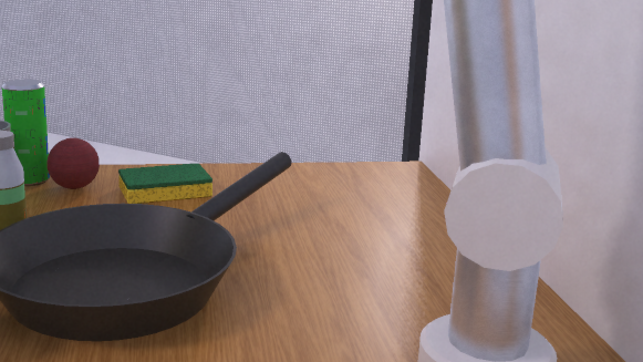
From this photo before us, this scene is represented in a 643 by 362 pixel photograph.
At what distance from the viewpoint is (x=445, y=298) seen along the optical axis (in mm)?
778

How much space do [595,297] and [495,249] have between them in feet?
0.699

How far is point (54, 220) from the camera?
815 mm

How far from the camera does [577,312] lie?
30.04 inches

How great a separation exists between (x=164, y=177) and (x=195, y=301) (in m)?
0.343

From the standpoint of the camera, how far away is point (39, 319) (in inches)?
25.55

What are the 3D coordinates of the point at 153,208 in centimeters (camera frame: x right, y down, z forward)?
(-18.1, 3.0, 84.7)

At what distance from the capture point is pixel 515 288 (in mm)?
587

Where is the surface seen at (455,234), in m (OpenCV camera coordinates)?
(0.093, 0.037, 0.569)

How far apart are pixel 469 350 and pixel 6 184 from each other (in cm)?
48.2

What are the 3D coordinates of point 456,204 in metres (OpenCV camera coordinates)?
(0.093, 0.016, 0.562)

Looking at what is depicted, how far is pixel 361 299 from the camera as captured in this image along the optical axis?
765 mm

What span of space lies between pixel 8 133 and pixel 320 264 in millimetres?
350

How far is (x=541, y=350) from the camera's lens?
62.4cm

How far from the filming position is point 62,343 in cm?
65.5

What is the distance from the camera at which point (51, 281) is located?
75.3 cm
